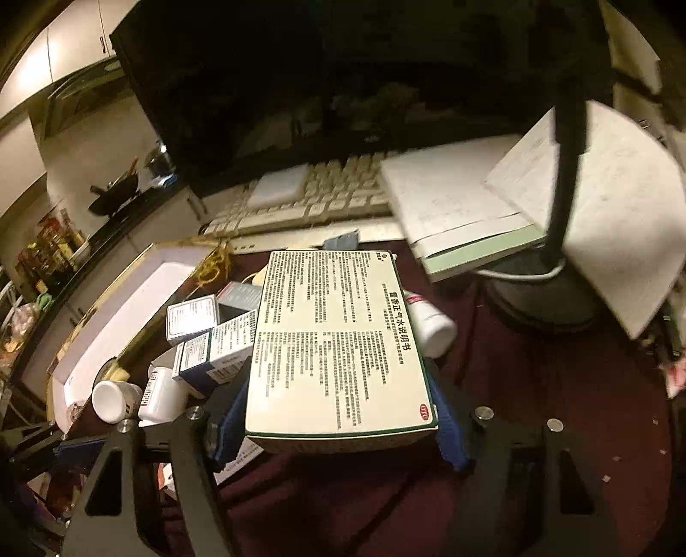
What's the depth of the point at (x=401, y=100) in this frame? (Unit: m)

roughly 0.249 m

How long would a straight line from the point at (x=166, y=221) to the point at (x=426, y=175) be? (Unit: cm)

roughly 112.6 cm

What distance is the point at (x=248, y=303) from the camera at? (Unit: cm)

roughly 19.0 cm

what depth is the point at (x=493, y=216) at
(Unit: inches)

roughly 6.9 in

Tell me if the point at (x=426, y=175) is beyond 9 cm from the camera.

yes

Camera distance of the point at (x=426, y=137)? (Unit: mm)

roughly 279 mm

